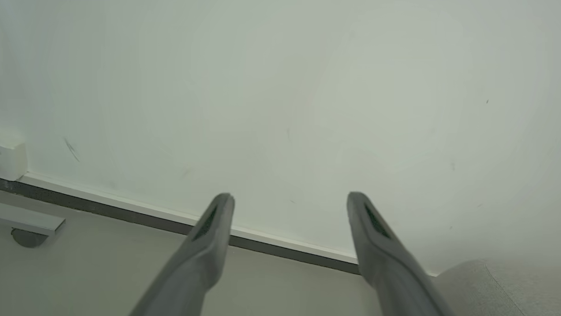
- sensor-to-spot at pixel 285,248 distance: 791 mm
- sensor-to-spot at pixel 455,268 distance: 585 mm
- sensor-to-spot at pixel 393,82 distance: 611 mm
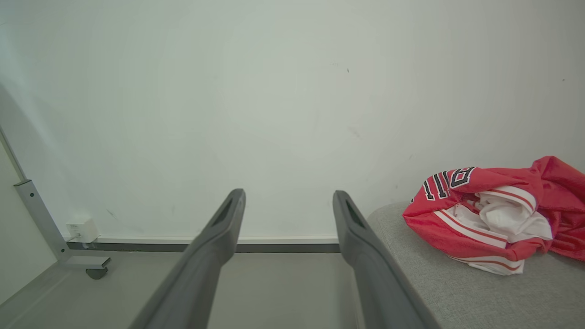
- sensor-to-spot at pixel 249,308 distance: 640 mm
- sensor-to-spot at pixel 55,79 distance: 645 mm
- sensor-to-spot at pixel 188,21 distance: 551 mm
